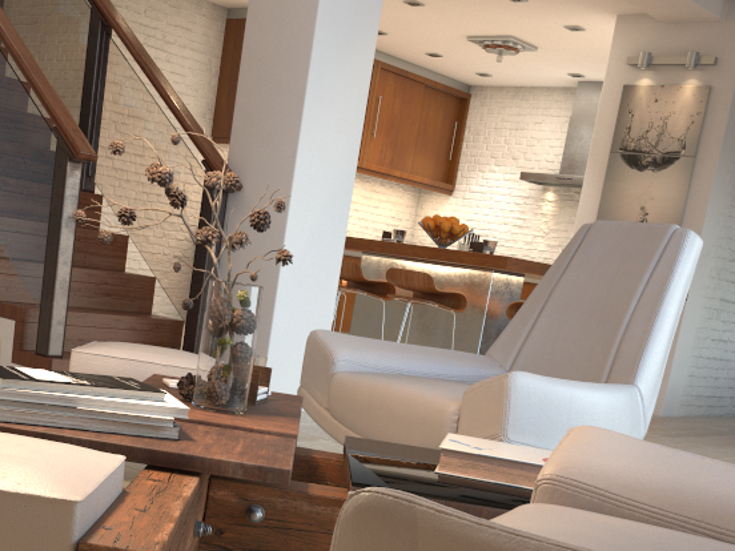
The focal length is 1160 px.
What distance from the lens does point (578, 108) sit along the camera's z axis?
1224cm

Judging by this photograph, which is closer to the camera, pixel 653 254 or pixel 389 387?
pixel 389 387

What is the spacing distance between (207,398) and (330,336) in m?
1.32

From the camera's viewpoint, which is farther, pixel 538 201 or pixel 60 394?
pixel 538 201

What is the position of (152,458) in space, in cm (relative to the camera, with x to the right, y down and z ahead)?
(-36, 30, 193)

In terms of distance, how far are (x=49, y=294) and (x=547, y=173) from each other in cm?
786

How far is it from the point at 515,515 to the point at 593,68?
10346mm

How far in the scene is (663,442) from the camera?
22.9 feet

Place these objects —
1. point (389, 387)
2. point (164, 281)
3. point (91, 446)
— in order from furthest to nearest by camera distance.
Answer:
point (164, 281) > point (389, 387) > point (91, 446)

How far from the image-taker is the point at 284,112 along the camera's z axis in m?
5.64

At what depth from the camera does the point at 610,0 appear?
354 inches

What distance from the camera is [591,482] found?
177 centimetres

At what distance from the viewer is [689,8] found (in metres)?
8.64

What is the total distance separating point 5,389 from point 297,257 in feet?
12.2

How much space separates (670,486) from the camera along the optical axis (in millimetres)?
1756

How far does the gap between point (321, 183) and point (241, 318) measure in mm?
3296

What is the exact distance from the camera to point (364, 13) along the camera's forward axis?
19.1ft

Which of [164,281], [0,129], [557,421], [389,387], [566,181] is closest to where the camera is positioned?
[557,421]

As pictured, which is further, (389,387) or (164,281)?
(164,281)

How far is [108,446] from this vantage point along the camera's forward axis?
6.31ft

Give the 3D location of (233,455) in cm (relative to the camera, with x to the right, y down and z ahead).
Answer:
(-23, 31, 198)

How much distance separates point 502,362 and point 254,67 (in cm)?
242

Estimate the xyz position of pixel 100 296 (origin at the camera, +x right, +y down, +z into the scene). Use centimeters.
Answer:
(-133, 9, 581)
